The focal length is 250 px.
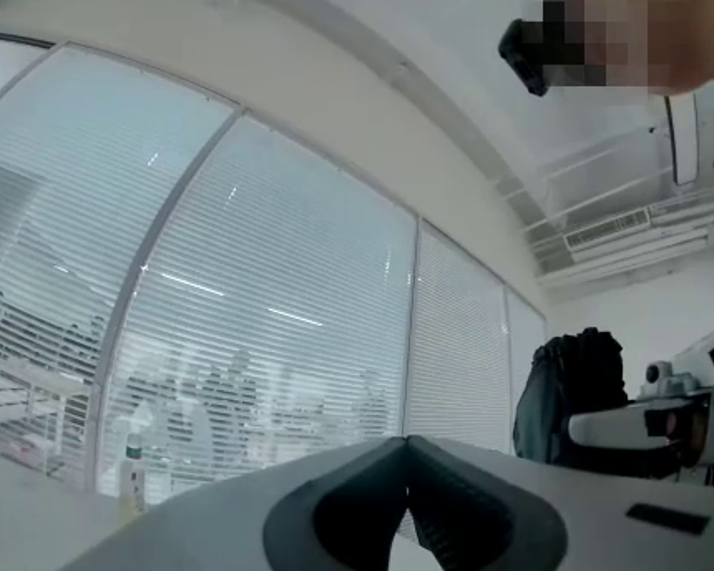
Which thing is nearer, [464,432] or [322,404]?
[322,404]

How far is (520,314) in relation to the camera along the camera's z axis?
2.13m

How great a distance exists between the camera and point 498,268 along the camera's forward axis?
2.10 m

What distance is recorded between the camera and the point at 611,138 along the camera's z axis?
155.5 centimetres

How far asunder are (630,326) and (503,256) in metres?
1.98

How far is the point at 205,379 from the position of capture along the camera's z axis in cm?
73.8

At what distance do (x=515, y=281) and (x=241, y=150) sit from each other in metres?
2.50

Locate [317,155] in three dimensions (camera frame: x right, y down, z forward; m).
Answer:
(-0.219, -0.687, 1.299)

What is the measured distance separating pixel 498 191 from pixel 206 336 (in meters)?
3.18

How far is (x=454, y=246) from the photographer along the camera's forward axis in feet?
5.73

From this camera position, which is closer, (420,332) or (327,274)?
(327,274)

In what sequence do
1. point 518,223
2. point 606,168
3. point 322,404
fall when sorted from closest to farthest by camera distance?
1. point 322,404
2. point 606,168
3. point 518,223

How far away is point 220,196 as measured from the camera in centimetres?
95.9

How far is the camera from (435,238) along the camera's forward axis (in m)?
1.64

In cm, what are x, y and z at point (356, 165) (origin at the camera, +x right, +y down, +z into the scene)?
(-2.0, -69.2, 141.6)

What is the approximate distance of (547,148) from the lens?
77.42 inches

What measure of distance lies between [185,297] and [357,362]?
695 mm

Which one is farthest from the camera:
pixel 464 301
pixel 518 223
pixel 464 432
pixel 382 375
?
pixel 518 223

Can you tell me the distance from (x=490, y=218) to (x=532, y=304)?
3.603 feet

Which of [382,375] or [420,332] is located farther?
[420,332]

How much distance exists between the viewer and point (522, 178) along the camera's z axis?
7.482 ft

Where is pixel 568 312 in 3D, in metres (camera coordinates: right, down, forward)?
(2.776, 0.280, 2.575)

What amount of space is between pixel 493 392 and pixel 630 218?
2659 mm
